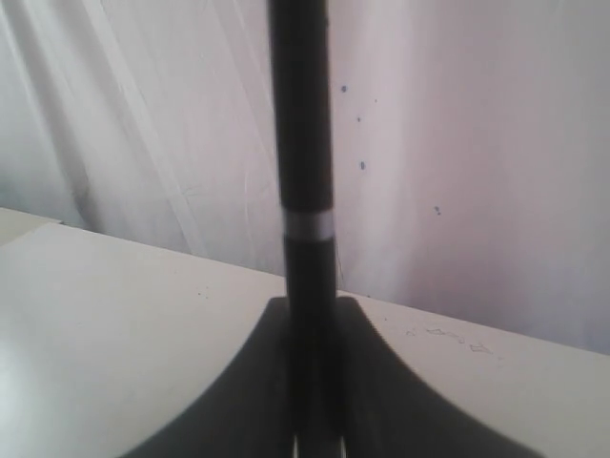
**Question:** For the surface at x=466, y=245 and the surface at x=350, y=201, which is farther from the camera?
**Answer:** the surface at x=350, y=201

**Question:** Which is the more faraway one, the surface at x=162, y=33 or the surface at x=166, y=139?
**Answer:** the surface at x=166, y=139

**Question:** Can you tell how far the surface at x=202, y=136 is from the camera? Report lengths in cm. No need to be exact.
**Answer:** roughly 83 cm

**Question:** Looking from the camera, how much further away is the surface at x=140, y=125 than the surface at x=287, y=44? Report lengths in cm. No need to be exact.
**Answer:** roughly 87 cm

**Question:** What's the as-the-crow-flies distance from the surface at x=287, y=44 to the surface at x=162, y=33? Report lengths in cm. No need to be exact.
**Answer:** roughly 77 cm

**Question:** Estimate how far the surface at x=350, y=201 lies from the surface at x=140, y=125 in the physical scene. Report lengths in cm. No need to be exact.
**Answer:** roughly 51 cm

